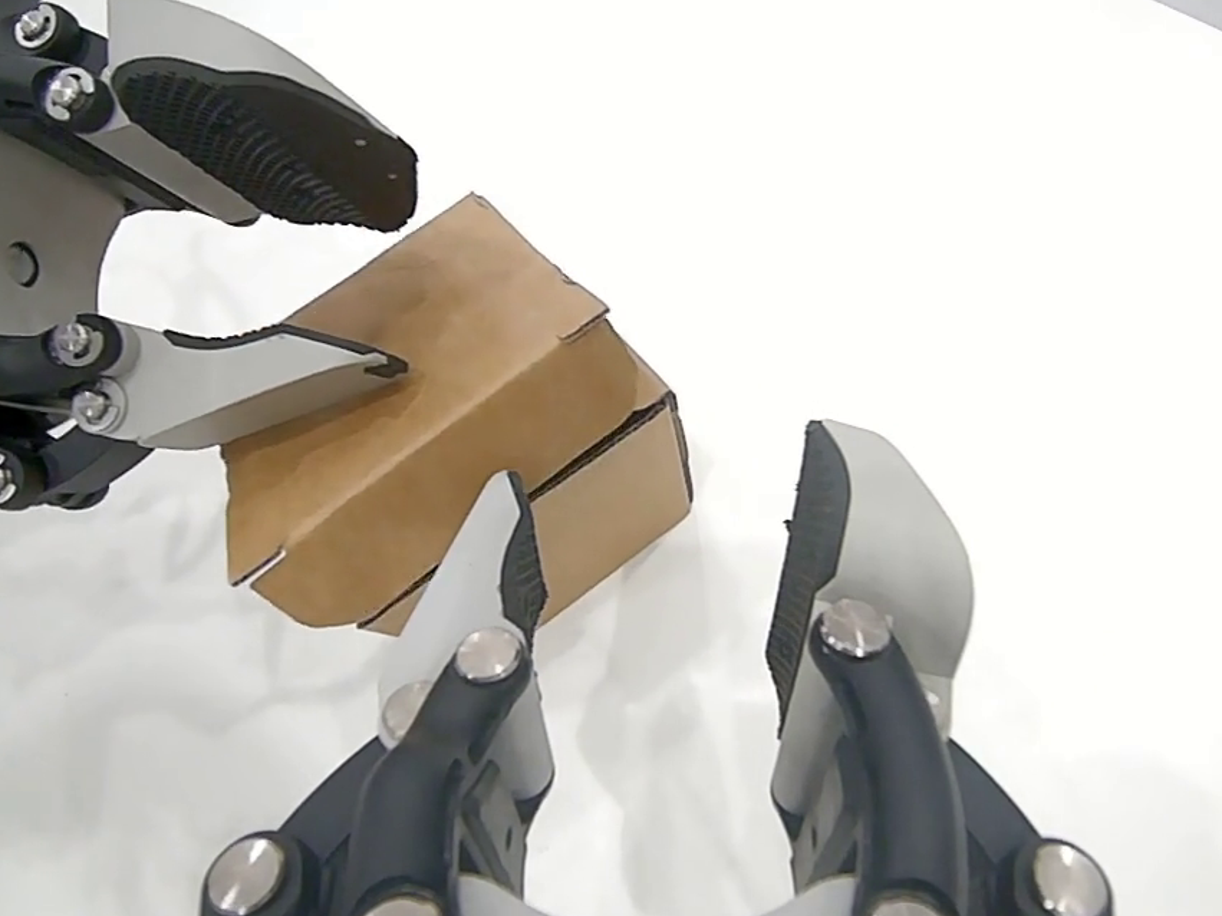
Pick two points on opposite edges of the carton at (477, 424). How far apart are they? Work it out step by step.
Real size ~ 8.8 cm
Endpoints: (258, 592), (611, 323)
Apparent size = sqrt((611 - 258)**2 + (592 - 323)**2) = 444 px
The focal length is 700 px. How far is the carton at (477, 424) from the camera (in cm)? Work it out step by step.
Distance = focal length * real size / apparent size = 700 * 8.8 / 444 = 13.9 cm
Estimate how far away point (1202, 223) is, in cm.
24.8
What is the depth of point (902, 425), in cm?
23.4
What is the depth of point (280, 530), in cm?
13.9
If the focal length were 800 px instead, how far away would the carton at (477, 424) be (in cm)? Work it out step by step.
Distance = focal length * real size / apparent size = 800 * 8.8 / 444 = 15.9 cm
